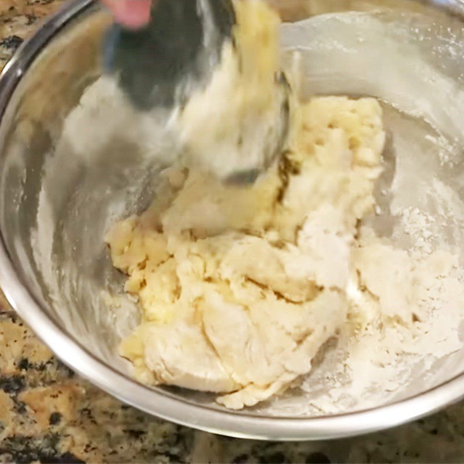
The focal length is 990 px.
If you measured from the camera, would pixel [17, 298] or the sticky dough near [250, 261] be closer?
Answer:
pixel [17, 298]
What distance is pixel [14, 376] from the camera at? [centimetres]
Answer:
47.5
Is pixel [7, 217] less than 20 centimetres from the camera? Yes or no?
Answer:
no
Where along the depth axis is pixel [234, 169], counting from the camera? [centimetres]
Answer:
47.2
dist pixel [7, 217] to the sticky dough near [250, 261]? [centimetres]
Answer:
11.9
